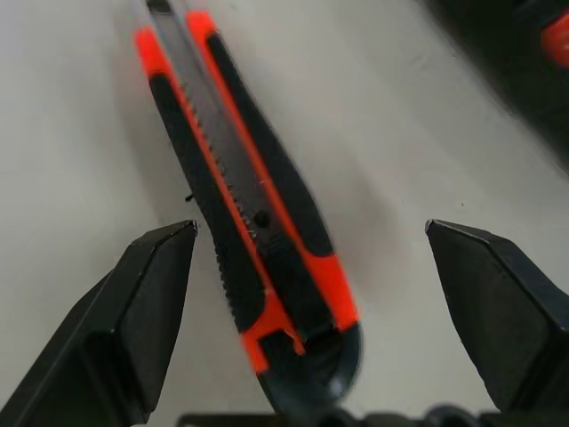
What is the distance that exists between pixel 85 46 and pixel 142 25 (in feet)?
0.066

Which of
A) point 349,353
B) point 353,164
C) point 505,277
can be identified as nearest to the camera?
point 505,277

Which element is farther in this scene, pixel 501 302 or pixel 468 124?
pixel 468 124

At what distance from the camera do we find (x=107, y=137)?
0.113 m

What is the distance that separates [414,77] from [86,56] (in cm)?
11.5

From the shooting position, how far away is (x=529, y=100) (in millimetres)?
129

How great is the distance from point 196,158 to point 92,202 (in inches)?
1.42

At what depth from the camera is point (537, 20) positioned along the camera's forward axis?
0.116 metres

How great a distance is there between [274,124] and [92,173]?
61 millimetres

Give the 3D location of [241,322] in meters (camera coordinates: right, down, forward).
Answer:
(-0.012, 0.029, 0.096)

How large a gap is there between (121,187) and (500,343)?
11.0 centimetres

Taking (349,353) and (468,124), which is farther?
(468,124)

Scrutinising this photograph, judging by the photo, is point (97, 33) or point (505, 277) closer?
point (505, 277)

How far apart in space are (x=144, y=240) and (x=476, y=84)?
12.8cm

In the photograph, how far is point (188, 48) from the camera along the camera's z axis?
0.370ft

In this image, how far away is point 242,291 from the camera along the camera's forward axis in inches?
3.86

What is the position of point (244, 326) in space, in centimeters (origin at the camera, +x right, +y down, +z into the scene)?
(-1.1, 3.0, 9.6)

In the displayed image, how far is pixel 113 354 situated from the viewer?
6.1 cm

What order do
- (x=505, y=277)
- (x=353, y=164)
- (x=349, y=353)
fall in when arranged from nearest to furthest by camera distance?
1. (x=505, y=277)
2. (x=349, y=353)
3. (x=353, y=164)

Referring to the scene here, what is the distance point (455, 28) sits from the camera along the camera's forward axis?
0.134 m

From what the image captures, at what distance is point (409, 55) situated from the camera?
0.428 ft

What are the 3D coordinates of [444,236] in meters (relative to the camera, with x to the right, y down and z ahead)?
(0.043, 0.006, 0.094)

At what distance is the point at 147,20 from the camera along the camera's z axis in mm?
117
